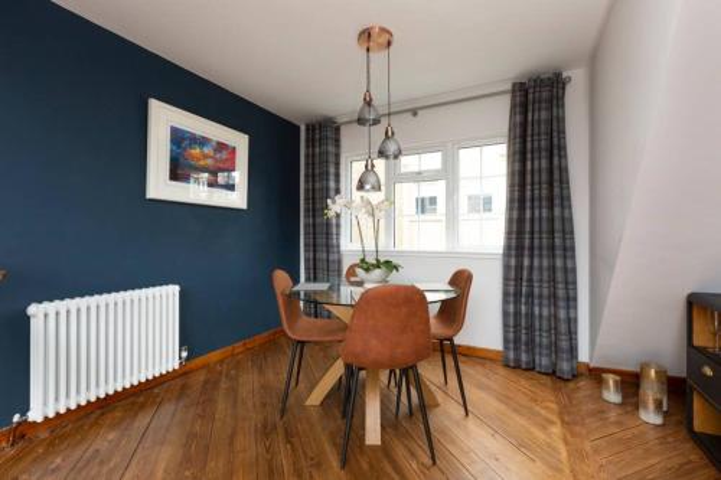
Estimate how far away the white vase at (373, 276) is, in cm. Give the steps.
Opposite edges: (356, 273), (391, 273)
Actual span ≈ 23.9 cm
Span in the image = 391 - 356 = 35 px
Focal length ≈ 340 px
Depth = focal length · actual span / span in the image = 340 · 23.9 / 35 = 232.2 cm
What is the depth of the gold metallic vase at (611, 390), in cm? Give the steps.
Opposite edges: (611, 373), (611, 403)
Actual span ≈ 20.1 cm
Span in the image = 403 - 373 = 30 px
Depth = focal length · actual span / span in the image = 340 · 20.1 / 30 = 227.8 cm
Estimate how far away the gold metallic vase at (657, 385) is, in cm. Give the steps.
Opposite edges: (662, 366), (664, 410)
Actual span ≈ 27.0 cm
Span in the image = √((664 - 662)² + (410 - 366)²) = 44 px
Depth = focal length · actual span / span in the image = 340 · 27.0 / 44 = 208.6 cm
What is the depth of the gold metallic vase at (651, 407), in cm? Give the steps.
Opposite edges: (651, 391), (651, 424)
Actual span ≈ 19.6 cm
Span in the image = 424 - 391 = 33 px
Depth = focal length · actual span / span in the image = 340 · 19.6 / 33 = 201.9 cm
